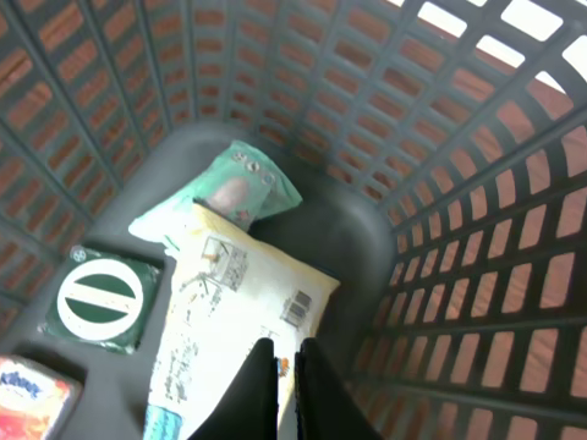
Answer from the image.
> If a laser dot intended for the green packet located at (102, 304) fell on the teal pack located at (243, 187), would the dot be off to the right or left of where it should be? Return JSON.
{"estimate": "right"}
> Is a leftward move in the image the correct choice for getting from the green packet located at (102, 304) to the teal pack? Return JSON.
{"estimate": "no"}
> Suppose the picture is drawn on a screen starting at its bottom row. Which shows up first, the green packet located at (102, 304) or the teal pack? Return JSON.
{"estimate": "the green packet"}
